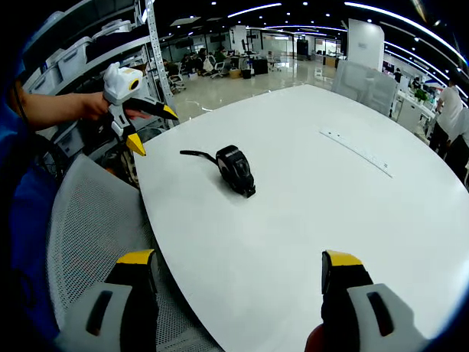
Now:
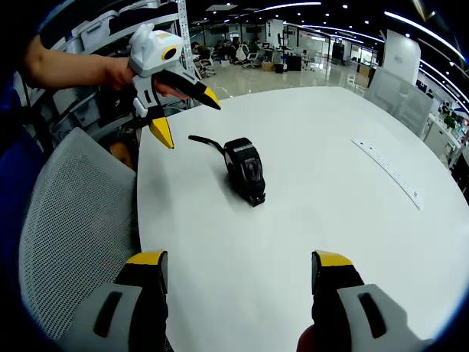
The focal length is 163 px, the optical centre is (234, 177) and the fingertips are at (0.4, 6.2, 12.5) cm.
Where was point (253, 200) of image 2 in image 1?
[247, 192]
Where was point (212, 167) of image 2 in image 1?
[205, 173]
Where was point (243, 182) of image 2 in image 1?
[237, 179]
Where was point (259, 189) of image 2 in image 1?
[249, 183]
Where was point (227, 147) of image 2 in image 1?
[219, 154]
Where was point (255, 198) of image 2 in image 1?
[248, 190]
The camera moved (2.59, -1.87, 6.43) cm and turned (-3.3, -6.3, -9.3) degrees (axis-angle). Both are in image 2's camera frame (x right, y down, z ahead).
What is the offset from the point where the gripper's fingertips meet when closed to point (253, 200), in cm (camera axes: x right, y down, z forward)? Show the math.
Same point in image 1: (247, 192)
Lens distortion: small
Corrected for the turn = (247, 192) rotated by (3.3, 6.3, 9.3) degrees = (263, 186)
Parallax in y = 186 - 200 = -14 px
Pixels from centre = 186 - 177 = 9 px
Depth = (focal length * move down - pixels from centre * move ahead) / parallax = (163 * (-1.87) - 9 * 6.43) / (-14) = (-304.81 - 57.87) / (-14) = -362.68 / (-14) = 25.9 cm
Right of the camera: about 3.2 cm
Down from the camera: about 3.7 cm
Offset = (right, down, depth) - fingertips = (3.2, 3.7, 25.9) - (0.4, 6.2, 12.5) = (2.8, -2.5, 13.4) cm
Would the fingertips close on that exact spot? no
